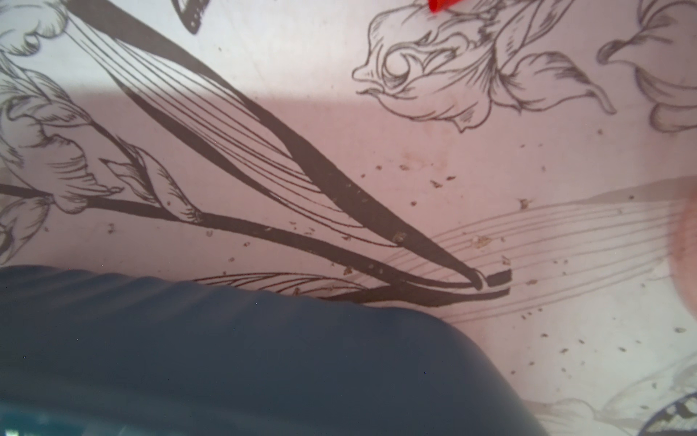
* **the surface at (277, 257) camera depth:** 9.8 centimeters
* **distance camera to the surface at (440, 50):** 8.2 centimeters
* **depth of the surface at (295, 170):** 9.2 centimeters
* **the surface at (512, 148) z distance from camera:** 8.4 centimeters
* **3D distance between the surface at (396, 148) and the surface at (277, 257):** 6.0 centimeters
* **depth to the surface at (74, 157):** 10.0 centimeters
